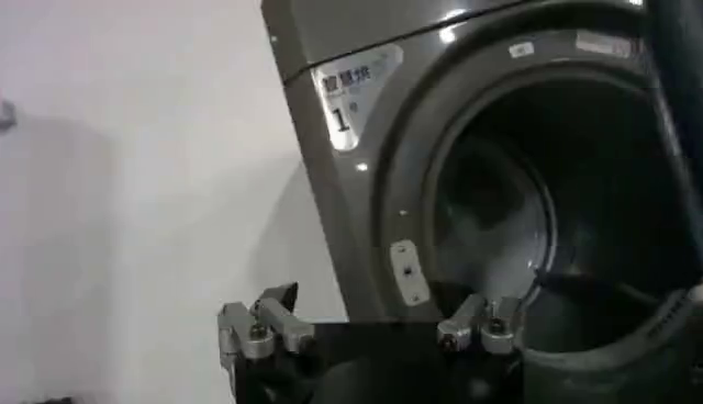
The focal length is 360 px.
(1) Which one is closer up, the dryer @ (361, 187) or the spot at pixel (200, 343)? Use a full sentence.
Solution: Between the dryer @ (361, 187) and the spot at pixel (200, 343), the one that comes first in depth is the dryer @ (361, 187).
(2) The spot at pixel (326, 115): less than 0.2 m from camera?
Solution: Nope.
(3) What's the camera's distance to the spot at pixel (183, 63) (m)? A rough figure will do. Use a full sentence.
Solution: The z-distance from the camera to the spot at pixel (183, 63) is 1.20 m.
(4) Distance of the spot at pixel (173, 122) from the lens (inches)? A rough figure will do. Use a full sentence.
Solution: The spot at pixel (173, 122) has a depth from the camera of 46 in.
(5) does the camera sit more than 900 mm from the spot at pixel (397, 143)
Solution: Nope.
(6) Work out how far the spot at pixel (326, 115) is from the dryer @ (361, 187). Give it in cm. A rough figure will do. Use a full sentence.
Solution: The spot at pixel (326, 115) and the dryer @ (361, 187) sit about 10 cm from each other.
